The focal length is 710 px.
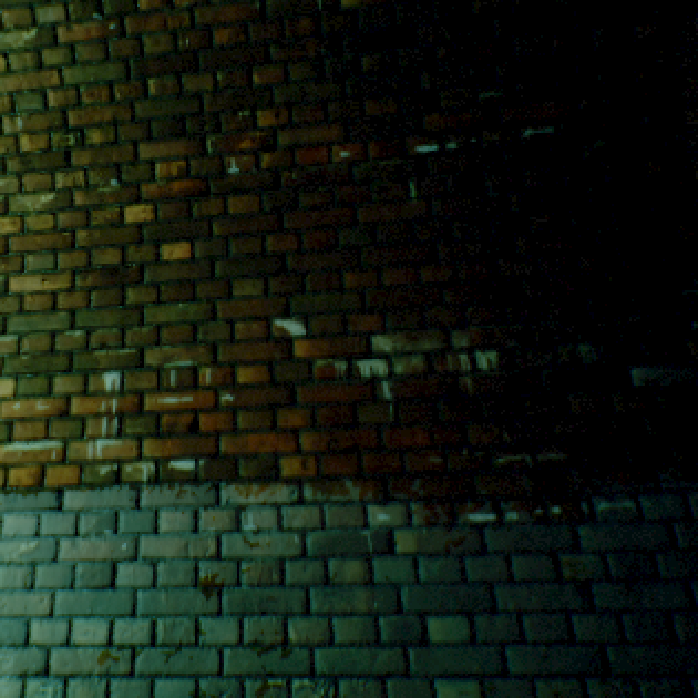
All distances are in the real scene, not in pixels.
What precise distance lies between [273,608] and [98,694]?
2.21 ft

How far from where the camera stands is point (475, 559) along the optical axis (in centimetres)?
275

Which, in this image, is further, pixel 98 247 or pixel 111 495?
pixel 98 247

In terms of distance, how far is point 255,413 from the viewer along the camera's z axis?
9.45ft

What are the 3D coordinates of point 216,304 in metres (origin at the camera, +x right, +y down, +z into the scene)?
(-0.58, -0.19, 2.99)

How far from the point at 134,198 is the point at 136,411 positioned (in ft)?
3.08

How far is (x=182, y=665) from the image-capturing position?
259 centimetres

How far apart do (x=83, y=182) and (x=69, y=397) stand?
3.15 ft

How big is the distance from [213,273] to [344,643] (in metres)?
1.47

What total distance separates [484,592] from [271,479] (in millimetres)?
813

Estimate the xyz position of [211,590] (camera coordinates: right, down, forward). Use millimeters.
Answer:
(-522, 860, 2670)

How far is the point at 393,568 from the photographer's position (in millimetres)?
2729

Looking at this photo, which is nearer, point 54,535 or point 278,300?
point 54,535

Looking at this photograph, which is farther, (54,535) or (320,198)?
(320,198)

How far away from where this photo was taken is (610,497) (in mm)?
2846

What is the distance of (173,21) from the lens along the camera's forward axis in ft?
9.33

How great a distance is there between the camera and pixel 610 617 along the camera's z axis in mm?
2718

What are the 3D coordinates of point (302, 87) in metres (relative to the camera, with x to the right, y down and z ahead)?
(-0.21, -1.14, 2.98)

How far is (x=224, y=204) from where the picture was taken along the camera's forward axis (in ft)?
9.93

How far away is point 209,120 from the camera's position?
9.78ft

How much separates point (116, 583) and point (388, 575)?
0.99 m
